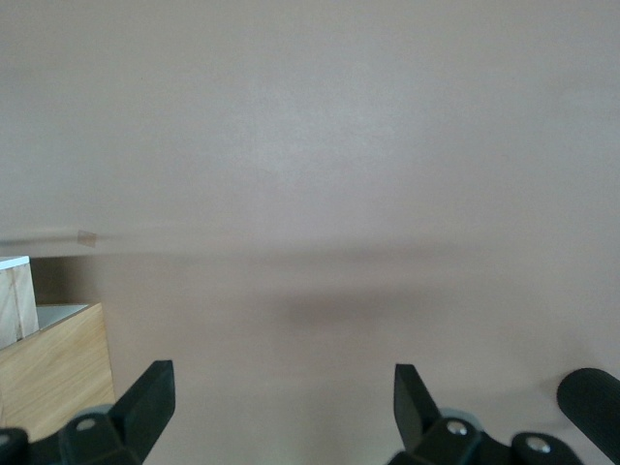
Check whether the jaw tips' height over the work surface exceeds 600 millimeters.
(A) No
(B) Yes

A

